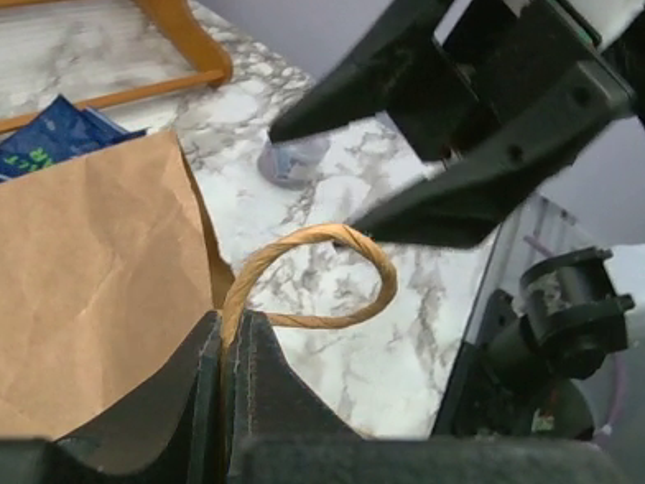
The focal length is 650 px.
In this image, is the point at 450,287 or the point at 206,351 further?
the point at 450,287

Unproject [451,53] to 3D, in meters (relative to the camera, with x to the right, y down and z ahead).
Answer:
(0.061, -0.090, 0.316)

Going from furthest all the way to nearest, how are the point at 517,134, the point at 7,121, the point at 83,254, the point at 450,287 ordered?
the point at 450,287, the point at 7,121, the point at 517,134, the point at 83,254

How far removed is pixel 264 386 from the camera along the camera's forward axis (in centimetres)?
9.6

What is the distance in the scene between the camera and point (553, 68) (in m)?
0.269

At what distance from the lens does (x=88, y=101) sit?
575mm

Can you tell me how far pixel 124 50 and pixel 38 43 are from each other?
0.296ft

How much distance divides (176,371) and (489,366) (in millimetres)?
546

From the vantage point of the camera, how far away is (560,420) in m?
0.623

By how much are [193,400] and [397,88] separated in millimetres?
262

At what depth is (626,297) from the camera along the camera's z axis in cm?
50.6

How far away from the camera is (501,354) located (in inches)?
23.55

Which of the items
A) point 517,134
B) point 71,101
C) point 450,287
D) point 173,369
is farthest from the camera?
point 450,287

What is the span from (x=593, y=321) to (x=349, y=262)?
224mm

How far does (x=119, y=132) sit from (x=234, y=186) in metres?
0.125

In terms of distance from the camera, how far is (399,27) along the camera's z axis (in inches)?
11.53

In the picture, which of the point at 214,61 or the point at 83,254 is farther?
the point at 214,61

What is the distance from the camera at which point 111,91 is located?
0.638m

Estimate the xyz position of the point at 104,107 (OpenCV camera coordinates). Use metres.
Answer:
(-0.207, -0.127, 0.596)

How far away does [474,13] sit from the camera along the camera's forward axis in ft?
1.005

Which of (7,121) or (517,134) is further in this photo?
(7,121)

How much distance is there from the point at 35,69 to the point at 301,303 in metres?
0.347

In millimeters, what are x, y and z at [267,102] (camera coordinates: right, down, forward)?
(-64, -159, 740)
